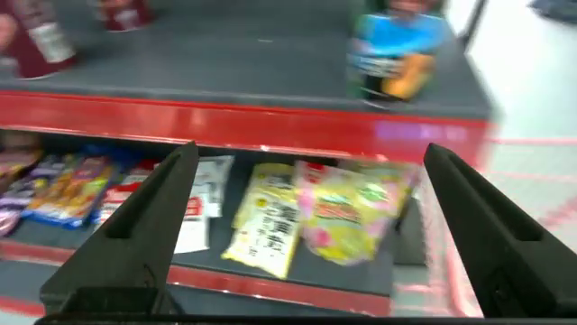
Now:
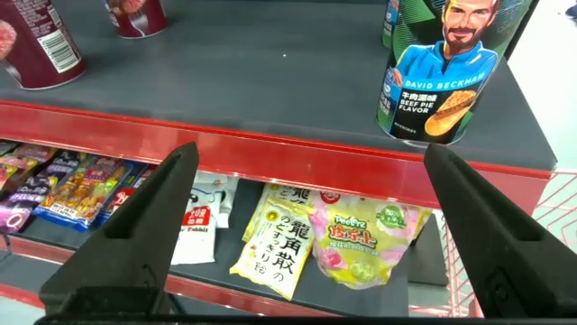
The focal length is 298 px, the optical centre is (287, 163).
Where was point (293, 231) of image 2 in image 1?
[282, 216]
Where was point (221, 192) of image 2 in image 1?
[211, 183]
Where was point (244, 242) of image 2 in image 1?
[235, 228]
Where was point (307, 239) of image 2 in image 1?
[297, 222]
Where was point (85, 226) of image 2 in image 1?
[74, 224]
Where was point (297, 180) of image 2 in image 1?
[284, 145]
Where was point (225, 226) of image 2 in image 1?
[217, 215]
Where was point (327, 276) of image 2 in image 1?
[317, 255]
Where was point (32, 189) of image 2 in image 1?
[18, 192]
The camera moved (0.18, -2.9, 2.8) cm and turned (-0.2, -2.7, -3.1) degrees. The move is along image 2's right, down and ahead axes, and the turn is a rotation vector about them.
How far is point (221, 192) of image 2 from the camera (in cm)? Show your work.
Same point in image 1: (211, 183)
Lens distortion: small
Without the rotation = (211, 183) rotated by (0.2, 2.7, 3.1) degrees = (225, 178)
Parallax in y = 178 - 192 = -14 px
Pixels from centre = 178 - 163 = 15 px
Depth = (focal length * move down - pixels from centre * move ahead) / parallax = (298 * (-2.9) - 15 * 2.8) / (-14) = (-864.2 - 42) / (-14) = -906.2 / (-14) = 64.7 cm
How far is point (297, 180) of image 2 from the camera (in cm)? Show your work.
Same point in image 1: (284, 145)
Lens distortion: small
Without the rotation = (284, 145) rotated by (0.2, 2.7, 3.1) degrees = (299, 144)
Parallax in y = 144 - 180 = -36 px
Pixels from centre = 144 - 163 = -19 px
Depth = (focal length * move down - pixels from centre * move ahead) / parallax = (298 * (-2.9) - (-19) * 2.8) / (-36) = (-864.2 - (-53.2)) / (-36) = -811 / (-36) = 22.5 cm
